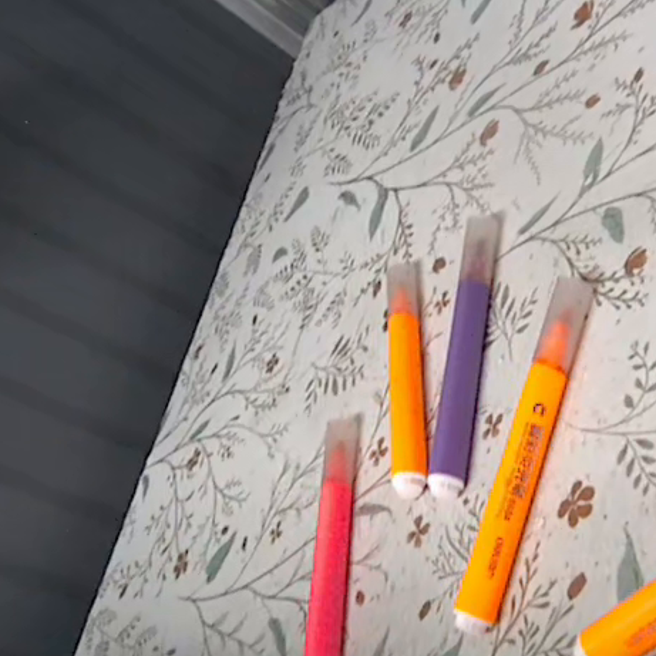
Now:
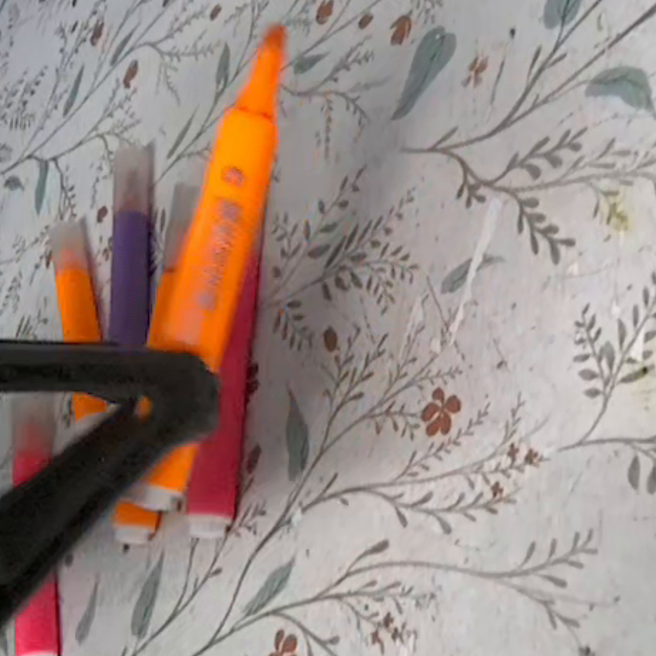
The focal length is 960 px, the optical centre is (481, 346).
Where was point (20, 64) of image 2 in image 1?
[371, 82]
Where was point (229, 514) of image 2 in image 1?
[540, 632]
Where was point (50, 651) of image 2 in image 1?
out of view
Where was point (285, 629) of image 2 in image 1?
out of view
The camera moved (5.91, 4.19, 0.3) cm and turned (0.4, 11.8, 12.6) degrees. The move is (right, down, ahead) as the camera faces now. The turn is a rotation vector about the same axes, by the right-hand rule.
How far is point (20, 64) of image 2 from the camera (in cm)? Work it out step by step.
Match in image 1: (371, 82)
Lens distortion: small, but non-square pixels can throw off triangulation
Depth by eye ≈ 63.7 cm
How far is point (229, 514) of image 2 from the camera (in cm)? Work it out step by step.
Match in image 1: (540, 632)
Lens distortion: small, but non-square pixels can throw off triangulation
Depth by eye ≈ 32.3 cm
